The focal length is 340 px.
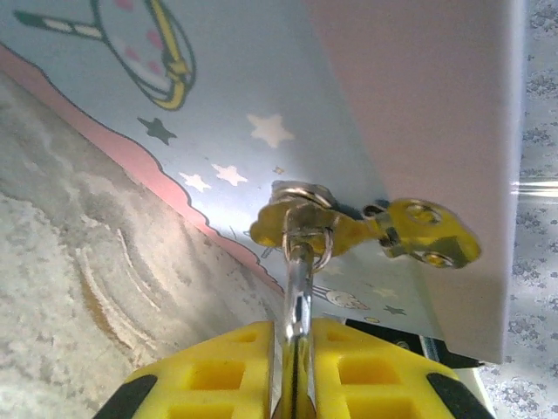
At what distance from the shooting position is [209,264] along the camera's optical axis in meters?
0.102

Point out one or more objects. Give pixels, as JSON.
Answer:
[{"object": "silvery strip", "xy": [298, 305]}]

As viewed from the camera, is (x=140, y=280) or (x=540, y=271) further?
(x=540, y=271)

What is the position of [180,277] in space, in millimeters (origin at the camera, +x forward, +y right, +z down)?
(93, -28, 18)

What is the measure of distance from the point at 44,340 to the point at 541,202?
2.895ft

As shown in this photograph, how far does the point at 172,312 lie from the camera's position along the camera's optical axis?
3.59 inches

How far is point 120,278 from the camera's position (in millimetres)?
79

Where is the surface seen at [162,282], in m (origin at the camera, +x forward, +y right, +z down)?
(0.088, -0.031, 0.019)

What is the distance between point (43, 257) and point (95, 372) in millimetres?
29

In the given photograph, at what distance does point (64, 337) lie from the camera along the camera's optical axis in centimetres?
6.9

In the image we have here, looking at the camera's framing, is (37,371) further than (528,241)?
No

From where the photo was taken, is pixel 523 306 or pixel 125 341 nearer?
pixel 125 341

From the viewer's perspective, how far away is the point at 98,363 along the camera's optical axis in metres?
0.075

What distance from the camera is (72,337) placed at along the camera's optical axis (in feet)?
0.232

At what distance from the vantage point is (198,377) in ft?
0.227

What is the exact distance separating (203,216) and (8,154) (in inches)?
1.61

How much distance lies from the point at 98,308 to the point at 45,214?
0.024 meters

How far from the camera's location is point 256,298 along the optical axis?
12.1cm
